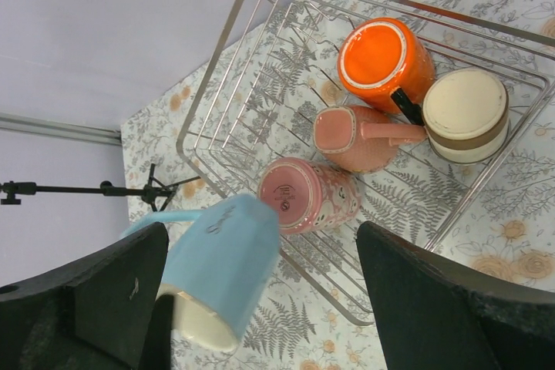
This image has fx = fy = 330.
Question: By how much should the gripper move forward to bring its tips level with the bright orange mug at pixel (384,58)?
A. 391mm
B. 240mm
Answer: B. 240mm

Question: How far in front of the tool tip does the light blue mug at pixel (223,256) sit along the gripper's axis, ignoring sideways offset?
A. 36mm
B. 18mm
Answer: A. 36mm

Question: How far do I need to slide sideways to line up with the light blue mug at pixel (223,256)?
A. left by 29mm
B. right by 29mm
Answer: A. left by 29mm

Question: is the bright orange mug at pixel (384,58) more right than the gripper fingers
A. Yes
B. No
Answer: A. Yes

